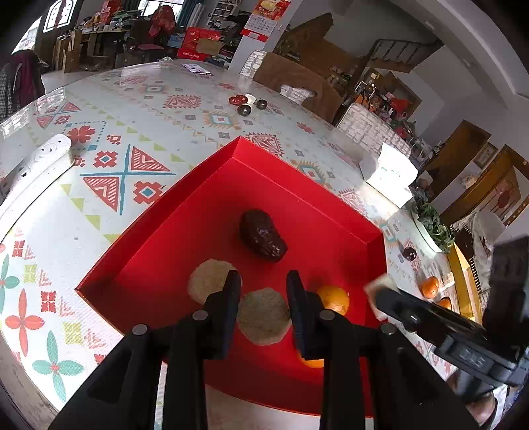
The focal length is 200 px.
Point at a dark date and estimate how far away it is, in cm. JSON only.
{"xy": [262, 238], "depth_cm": 17.0}
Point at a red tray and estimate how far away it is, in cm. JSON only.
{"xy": [205, 198], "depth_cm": 19.9}
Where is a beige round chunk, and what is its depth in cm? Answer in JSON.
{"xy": [262, 317], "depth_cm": 10.7}
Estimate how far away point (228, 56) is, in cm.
192.3
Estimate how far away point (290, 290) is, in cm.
10.7
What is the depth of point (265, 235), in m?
0.171
